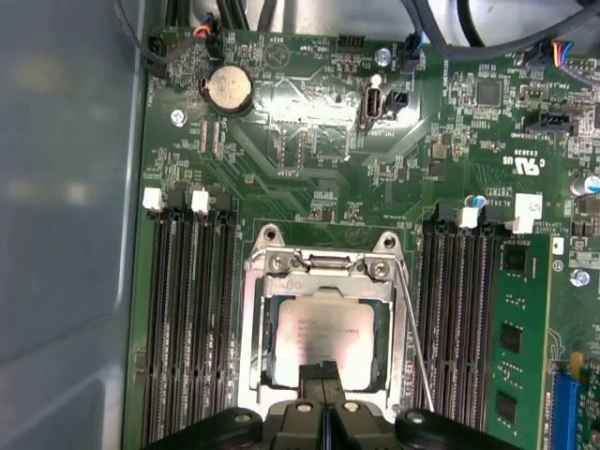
What is the depth value of the surface at (540, 344) (cm)? Roughly 14.4 centimetres.
Work out how far the surface at (401, 277) is from the camera's viewpoint. Answer in cm. Roughly 16.9 centimetres.
Need depth of the surface at (560, 57) from the camera. Answer in cm. Roughly 15.9 centimetres.
Kindly provide the distance between the surface at (382, 247) and the surface at (277, 321). Answer in cm. Roughly 5.9 centimetres.
